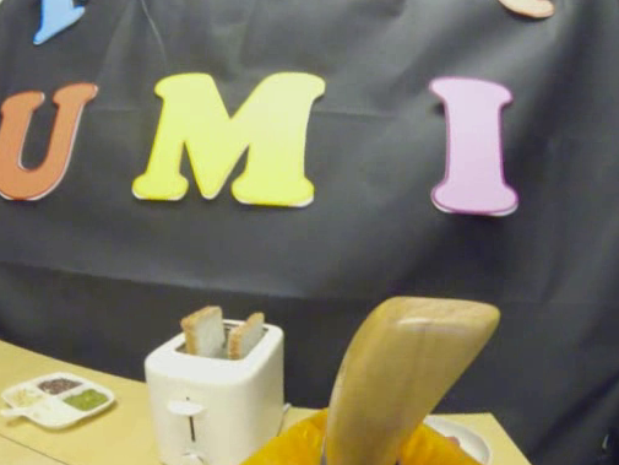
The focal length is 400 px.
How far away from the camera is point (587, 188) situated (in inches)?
25.90

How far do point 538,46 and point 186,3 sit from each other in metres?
0.808

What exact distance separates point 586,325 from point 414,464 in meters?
0.774

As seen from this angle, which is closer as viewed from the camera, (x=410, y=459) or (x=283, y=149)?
(x=410, y=459)

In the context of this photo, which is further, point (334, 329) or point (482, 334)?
point (334, 329)

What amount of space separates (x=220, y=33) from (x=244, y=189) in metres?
0.408

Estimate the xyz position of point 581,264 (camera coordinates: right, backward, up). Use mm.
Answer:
(538, -646, -64)

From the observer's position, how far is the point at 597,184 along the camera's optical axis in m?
0.655

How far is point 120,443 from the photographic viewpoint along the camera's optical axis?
42.2 cm

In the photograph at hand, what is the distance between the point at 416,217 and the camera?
0.684 metres

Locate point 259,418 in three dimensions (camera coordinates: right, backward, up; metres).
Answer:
(-0.065, -0.422, -0.251)

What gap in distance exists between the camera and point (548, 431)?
0.637 meters

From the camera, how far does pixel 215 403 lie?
14.57 inches

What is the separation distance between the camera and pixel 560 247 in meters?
0.657

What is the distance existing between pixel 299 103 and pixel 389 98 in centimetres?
17.3

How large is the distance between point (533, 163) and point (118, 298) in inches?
33.78

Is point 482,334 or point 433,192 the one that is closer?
point 482,334

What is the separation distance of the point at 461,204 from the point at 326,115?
31.2 cm

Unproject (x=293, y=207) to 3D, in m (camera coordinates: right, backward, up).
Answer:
(-0.029, -0.706, 0.050)

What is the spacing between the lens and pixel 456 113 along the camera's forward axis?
690 millimetres

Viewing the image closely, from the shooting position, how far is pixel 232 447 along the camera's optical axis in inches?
14.66
